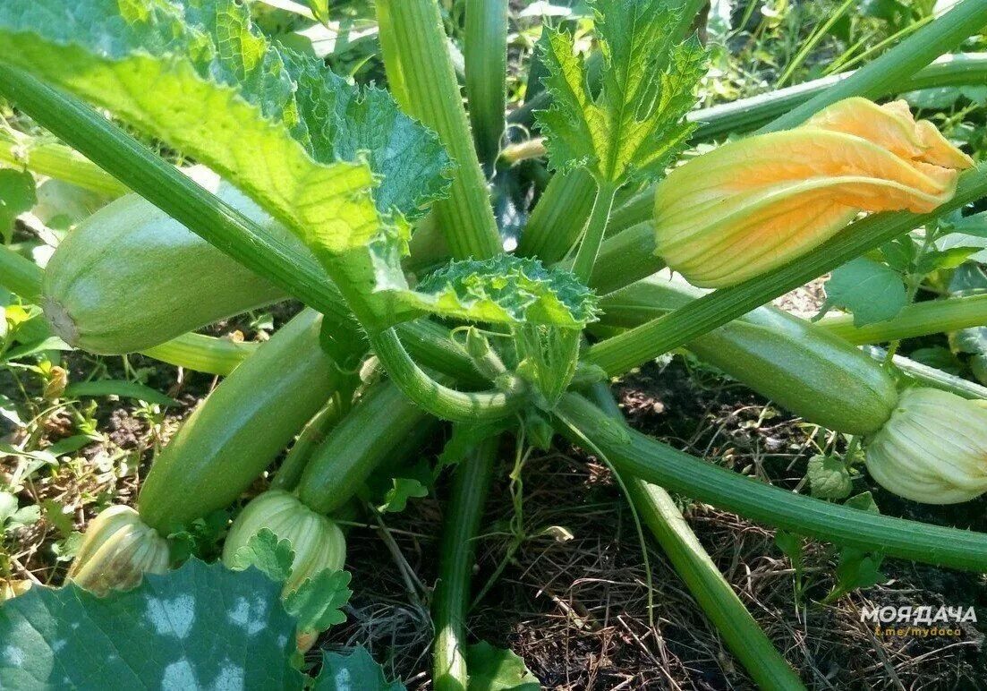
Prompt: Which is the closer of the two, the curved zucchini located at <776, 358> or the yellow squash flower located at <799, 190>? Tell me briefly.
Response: Should be the yellow squash flower.

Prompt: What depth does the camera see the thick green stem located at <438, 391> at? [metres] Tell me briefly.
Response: Close to 0.605 m.

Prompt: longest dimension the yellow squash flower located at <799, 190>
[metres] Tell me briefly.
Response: Looks like 0.130 m.

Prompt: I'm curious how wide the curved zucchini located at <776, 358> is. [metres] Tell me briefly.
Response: I'd put it at 0.043 m.

